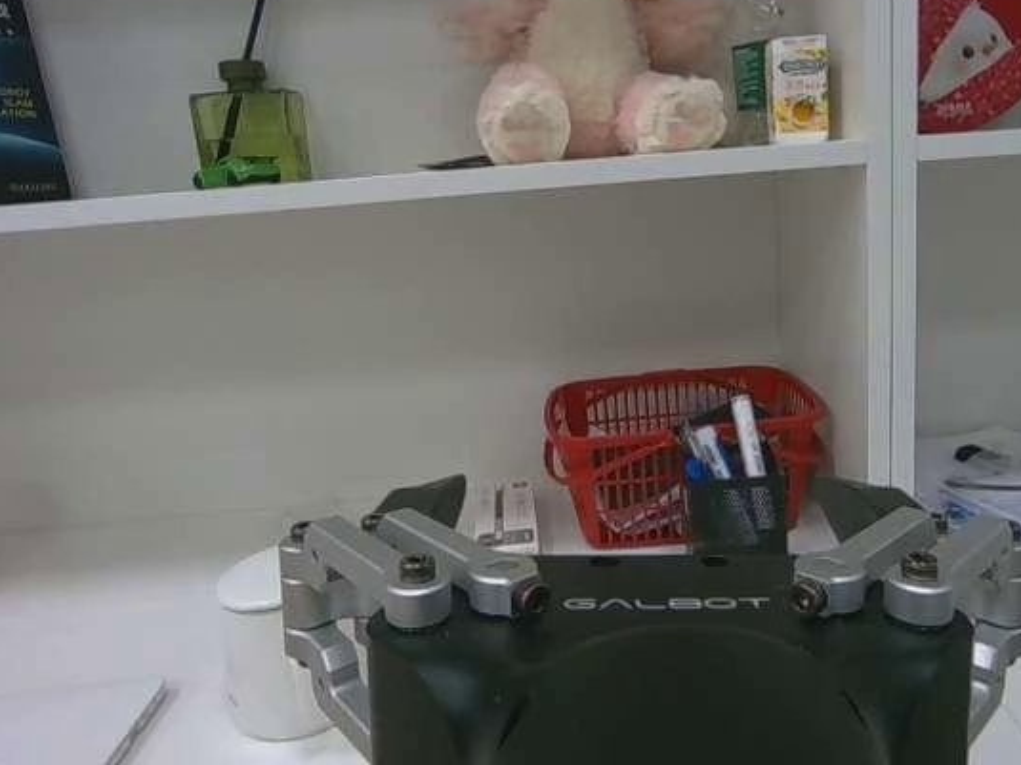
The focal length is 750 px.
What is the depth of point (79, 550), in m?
0.750
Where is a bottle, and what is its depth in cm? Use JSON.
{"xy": [250, 130], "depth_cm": 69.8}
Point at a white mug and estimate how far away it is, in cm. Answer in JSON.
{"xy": [271, 706], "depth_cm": 46.2}
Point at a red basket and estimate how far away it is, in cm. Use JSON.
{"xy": [611, 445], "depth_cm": 62.6}
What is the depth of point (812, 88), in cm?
56.6
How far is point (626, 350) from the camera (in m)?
0.803
